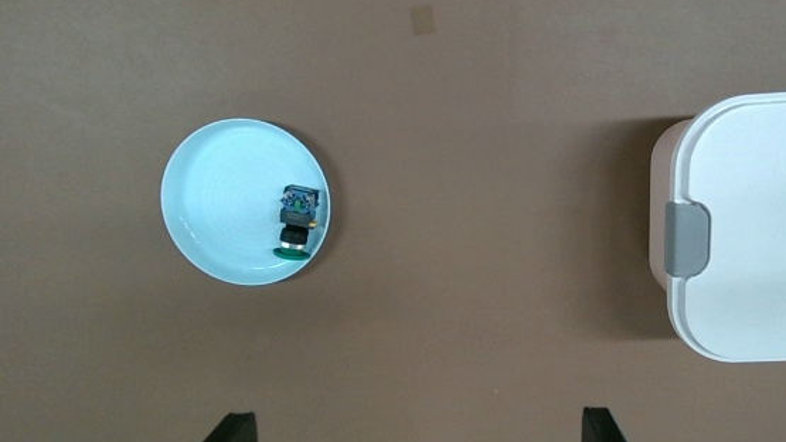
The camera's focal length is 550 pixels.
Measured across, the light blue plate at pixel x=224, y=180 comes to 18 cm.
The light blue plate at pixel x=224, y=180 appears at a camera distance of 61 cm.
